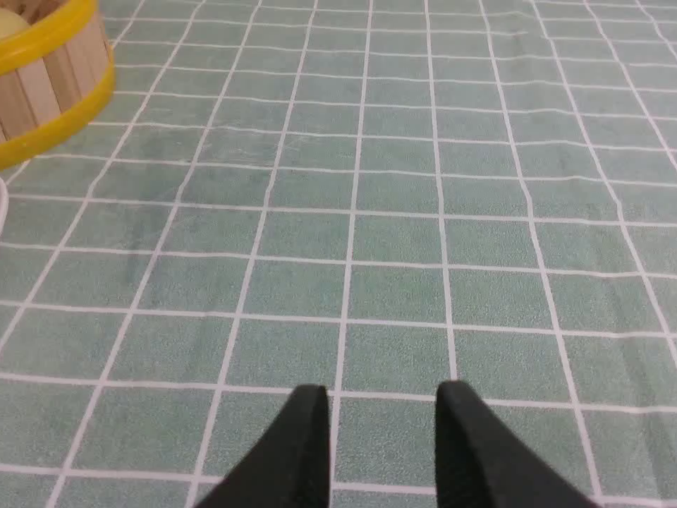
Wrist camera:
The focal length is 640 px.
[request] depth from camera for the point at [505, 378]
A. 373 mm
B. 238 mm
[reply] B
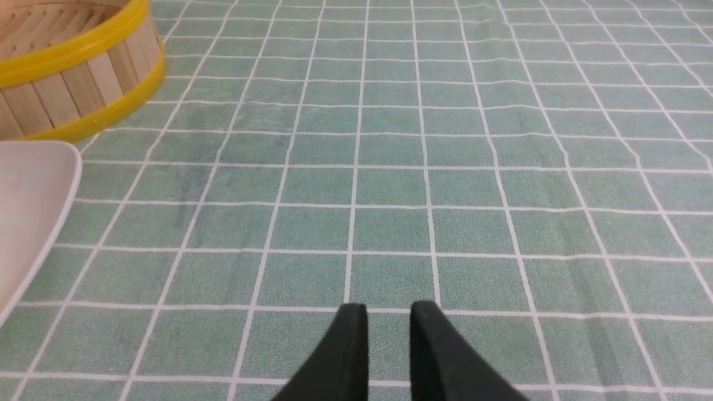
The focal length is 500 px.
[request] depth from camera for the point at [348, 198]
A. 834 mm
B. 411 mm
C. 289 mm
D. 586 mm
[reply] C
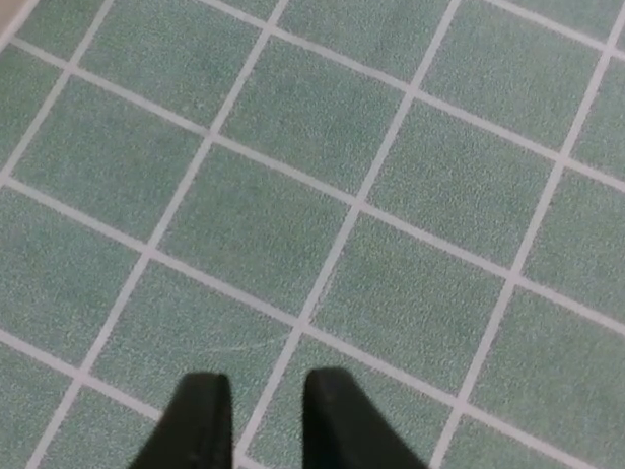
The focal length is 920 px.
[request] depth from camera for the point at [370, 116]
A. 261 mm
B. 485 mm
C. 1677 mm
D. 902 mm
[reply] A
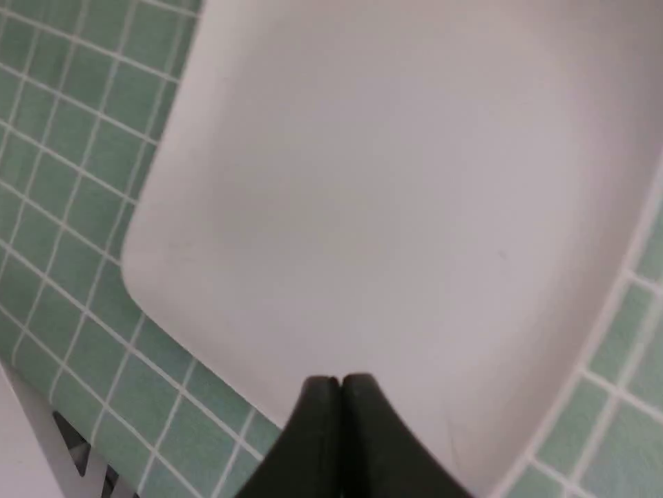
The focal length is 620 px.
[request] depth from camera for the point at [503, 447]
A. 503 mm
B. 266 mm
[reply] B
